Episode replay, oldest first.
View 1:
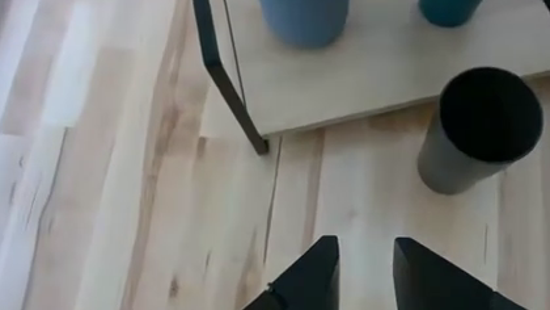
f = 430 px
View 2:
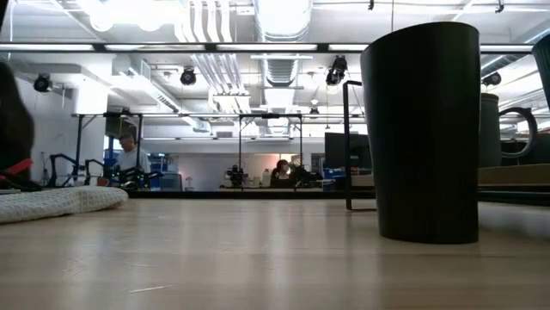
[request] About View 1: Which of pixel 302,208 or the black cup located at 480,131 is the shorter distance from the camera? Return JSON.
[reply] {"answer": "black cup located at 480,131"}
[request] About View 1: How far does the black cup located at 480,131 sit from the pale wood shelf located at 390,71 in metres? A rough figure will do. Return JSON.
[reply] {"answer_m": 0.10}
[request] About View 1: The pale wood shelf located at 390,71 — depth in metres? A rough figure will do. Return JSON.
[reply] {"answer_m": 0.40}
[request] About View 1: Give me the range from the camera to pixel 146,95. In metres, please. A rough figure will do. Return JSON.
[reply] {"answer_m": 0.48}
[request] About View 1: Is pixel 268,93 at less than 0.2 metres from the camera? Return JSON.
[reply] {"answer": false}
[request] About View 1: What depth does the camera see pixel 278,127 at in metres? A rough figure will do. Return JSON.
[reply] {"answer_m": 0.40}
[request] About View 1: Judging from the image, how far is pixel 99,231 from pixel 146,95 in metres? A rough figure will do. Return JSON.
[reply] {"answer_m": 0.15}
